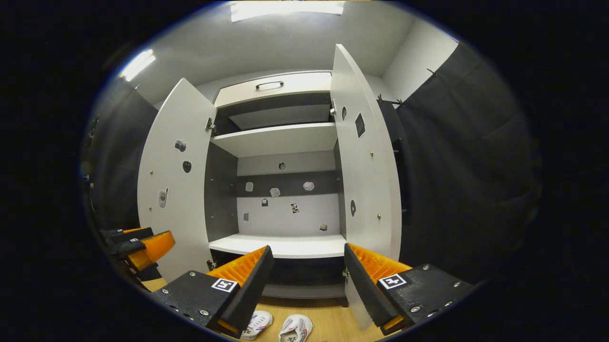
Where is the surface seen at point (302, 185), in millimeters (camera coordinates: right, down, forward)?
(-10, 57, 705)

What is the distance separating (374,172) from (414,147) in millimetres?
891

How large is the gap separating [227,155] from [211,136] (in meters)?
0.153

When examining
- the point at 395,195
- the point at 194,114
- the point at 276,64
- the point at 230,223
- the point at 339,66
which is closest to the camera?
the point at 395,195

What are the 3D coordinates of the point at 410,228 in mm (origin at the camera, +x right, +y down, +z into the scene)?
(651, 377, 711)

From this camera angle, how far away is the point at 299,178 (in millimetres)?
713

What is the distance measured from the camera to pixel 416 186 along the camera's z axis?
2.506 feet

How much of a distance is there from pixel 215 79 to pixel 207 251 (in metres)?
2.476

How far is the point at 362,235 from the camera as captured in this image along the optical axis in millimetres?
252

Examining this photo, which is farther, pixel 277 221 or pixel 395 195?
pixel 277 221

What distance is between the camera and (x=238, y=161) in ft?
2.459

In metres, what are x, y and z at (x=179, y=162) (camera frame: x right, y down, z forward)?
(-0.368, -0.040, 0.331)

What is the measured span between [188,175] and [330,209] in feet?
1.954

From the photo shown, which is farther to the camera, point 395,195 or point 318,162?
point 318,162

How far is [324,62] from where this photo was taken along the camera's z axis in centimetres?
153.0

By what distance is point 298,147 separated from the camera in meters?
0.669

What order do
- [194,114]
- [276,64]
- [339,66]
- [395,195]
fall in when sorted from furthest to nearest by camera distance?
1. [276,64]
2. [194,114]
3. [339,66]
4. [395,195]

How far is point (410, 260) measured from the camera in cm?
63.0

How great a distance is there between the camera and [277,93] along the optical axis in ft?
1.612

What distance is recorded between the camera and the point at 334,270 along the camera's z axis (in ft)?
1.743

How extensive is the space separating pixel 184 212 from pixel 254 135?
386 mm

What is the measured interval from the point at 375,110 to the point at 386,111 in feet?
3.320
